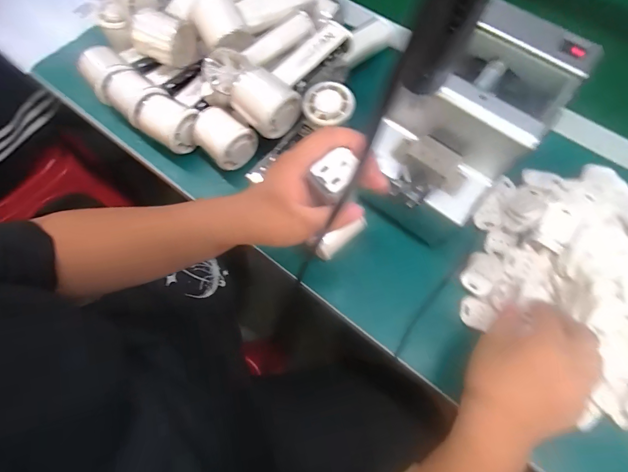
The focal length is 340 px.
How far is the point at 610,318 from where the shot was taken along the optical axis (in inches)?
13.48

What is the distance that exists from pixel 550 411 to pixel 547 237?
16.7 centimetres

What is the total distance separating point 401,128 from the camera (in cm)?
33.8

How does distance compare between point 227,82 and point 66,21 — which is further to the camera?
point 66,21

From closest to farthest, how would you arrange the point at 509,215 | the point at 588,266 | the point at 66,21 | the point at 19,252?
the point at 19,252
the point at 588,266
the point at 509,215
the point at 66,21

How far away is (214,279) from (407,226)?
1.078 ft

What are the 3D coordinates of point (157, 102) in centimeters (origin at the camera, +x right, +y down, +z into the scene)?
(-19.2, -16.4, 39.5)

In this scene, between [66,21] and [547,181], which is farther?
[66,21]

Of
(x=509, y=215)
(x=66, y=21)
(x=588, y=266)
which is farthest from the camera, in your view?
(x=66, y=21)

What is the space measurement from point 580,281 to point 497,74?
215mm

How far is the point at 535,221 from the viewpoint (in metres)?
0.379

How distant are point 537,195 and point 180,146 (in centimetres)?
42.6

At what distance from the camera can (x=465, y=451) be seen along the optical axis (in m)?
0.287

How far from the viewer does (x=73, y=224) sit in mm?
311

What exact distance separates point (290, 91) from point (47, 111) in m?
0.605

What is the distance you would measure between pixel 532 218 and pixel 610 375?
6.19 inches

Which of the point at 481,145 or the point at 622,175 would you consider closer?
the point at 481,145

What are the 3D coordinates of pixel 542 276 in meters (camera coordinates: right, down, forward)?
(0.231, 0.040, 0.366)

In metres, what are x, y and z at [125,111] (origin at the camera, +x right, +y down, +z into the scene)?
(-0.241, -0.159, 0.410)

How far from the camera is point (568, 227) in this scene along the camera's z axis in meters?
0.366

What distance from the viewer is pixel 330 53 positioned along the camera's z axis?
1.245 ft

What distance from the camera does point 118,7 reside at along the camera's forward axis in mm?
413

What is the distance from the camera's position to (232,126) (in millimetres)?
380
